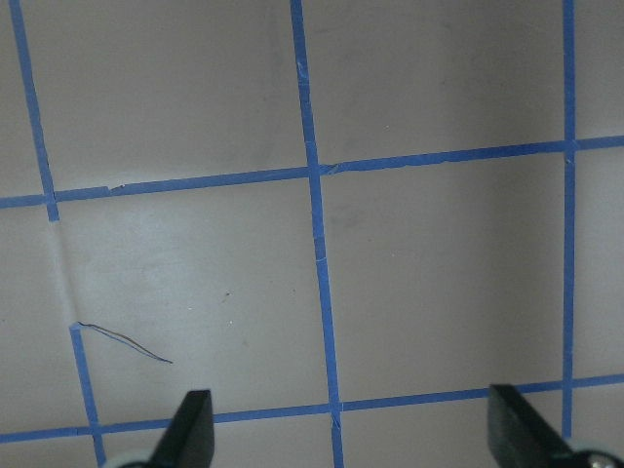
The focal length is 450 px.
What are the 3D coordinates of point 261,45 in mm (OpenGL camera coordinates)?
(-46, 167, -402)

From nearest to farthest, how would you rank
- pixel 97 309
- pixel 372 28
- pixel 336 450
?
pixel 372 28 < pixel 97 309 < pixel 336 450

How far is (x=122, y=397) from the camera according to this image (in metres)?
0.461

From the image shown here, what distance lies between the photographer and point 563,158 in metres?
0.424

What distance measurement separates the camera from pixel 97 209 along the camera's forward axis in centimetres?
42.6

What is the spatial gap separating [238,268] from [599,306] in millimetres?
360

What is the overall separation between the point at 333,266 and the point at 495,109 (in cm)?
20.8

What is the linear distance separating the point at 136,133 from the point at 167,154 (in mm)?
33

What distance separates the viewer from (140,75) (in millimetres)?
405

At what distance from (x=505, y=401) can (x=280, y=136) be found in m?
0.328

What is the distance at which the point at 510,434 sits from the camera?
128 millimetres

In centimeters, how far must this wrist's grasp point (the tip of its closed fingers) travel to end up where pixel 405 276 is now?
29.3

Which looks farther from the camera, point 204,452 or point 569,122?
point 569,122

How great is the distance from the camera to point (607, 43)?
0.406 m

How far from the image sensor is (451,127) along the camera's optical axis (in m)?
0.417

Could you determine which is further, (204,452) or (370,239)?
(370,239)

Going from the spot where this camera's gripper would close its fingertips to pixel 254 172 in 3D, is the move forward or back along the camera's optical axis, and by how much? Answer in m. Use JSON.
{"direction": "forward", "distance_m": 0.262}

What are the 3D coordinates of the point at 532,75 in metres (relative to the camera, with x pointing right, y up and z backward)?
(0.198, 0.144, -0.410)

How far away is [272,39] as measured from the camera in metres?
0.401

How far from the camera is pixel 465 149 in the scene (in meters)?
0.421

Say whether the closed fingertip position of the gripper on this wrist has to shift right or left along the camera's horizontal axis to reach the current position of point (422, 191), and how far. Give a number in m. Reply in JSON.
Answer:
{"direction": "right", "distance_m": 0.091}

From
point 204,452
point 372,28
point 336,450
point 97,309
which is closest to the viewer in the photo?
point 204,452

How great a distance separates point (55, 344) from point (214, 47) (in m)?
0.327

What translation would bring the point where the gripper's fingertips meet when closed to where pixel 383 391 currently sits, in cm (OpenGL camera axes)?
(5.9, -10.3, -30.4)

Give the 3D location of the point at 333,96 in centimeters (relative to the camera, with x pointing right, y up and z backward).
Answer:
(1.8, 12.5, -41.1)

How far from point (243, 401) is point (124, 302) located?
0.508 ft

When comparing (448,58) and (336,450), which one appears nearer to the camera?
(448,58)
